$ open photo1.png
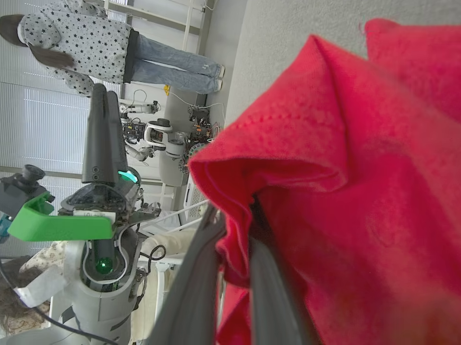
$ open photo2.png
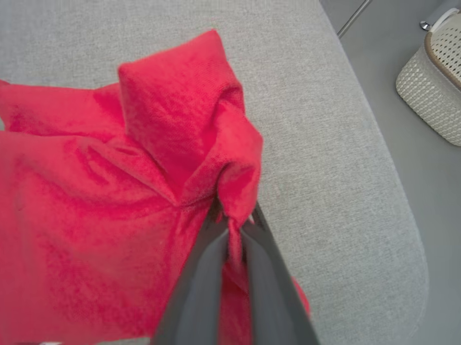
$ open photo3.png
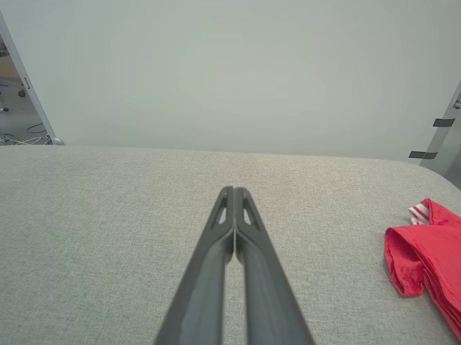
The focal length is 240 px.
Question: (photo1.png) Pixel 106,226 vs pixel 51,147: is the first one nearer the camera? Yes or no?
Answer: yes

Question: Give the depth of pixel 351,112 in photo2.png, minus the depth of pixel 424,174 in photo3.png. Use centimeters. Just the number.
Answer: -24.0

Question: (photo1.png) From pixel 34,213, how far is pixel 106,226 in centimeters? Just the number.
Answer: 5.8

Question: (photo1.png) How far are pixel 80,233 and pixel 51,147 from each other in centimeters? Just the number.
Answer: 292.3

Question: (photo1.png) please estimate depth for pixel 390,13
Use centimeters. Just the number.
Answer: 15.6

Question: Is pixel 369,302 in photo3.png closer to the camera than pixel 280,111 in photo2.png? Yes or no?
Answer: no

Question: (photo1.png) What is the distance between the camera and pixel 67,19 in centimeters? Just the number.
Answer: 122.9

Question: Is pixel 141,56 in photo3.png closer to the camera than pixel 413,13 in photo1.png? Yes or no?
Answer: no

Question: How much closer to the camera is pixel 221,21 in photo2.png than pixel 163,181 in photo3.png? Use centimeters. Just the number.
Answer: 18.9

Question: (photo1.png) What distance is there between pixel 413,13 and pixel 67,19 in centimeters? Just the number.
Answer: 165.2

